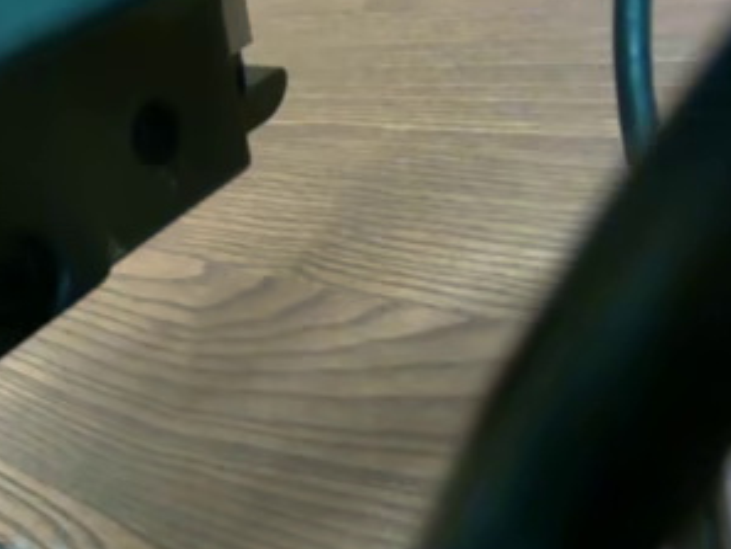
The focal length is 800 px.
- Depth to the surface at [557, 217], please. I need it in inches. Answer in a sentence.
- Along the camera's viewing axis, the surface at [557, 217] is 12.6 inches out.
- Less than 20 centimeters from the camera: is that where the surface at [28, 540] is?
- Nope.
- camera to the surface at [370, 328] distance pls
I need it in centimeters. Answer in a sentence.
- Seen from the camera, the surface at [370, 328] lies at a depth of 31.7 centimeters.
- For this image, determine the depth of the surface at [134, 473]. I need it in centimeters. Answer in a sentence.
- From the lens, the surface at [134, 473] is about 31.2 centimeters away.
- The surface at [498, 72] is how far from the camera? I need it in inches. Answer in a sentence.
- Relative to the camera, the surface at [498, 72] sits at a depth of 14.9 inches.
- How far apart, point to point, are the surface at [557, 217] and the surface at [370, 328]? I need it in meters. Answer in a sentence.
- The actual distance between the surface at [557, 217] and the surface at [370, 328] is close to 0.081 meters.
